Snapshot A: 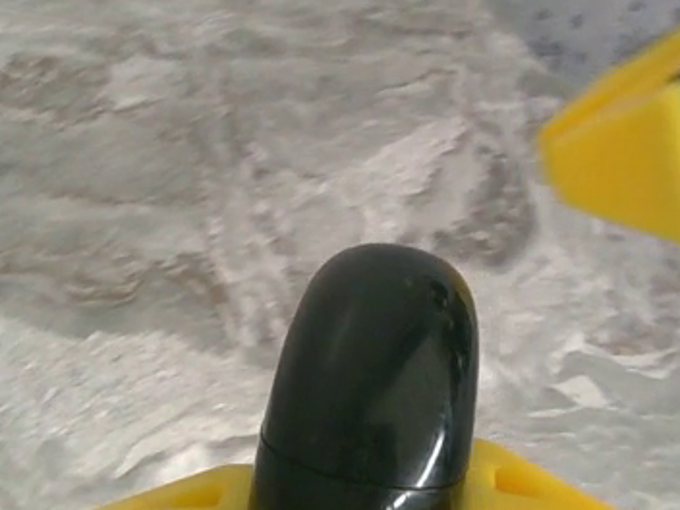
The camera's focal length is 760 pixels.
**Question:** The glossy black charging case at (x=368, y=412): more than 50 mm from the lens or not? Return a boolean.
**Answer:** true

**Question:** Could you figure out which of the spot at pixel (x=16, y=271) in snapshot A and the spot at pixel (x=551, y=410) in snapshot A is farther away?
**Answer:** spot at pixel (x=551, y=410) in snapshot A

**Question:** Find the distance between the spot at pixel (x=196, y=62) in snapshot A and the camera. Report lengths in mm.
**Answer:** 419

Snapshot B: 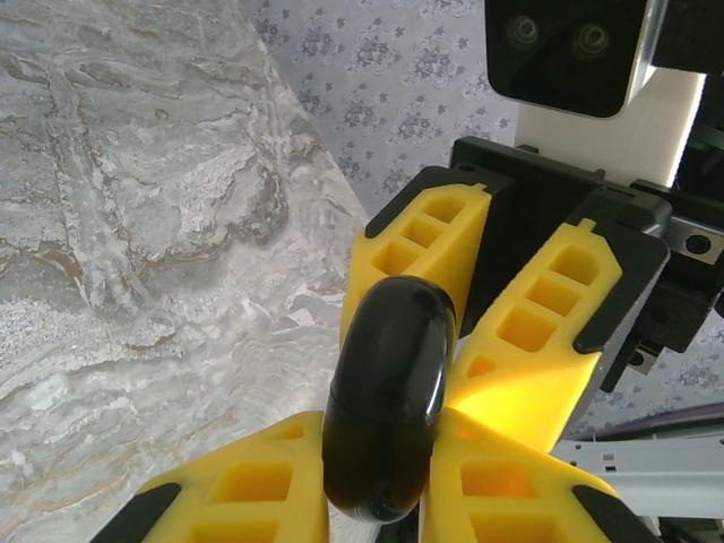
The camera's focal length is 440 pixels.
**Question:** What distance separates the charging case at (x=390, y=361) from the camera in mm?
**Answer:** 71

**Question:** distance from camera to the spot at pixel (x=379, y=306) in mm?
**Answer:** 76

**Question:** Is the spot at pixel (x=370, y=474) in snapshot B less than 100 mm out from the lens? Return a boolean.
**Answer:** true

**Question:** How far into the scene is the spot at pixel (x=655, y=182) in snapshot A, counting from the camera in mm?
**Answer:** 140

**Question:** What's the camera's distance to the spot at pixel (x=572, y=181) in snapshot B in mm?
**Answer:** 128

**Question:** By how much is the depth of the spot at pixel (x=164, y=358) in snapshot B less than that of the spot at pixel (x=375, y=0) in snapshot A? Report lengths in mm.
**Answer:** 216

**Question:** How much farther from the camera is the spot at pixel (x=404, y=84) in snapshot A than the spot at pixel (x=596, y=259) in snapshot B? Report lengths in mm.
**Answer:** 402

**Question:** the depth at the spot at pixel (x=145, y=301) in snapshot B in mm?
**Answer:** 335

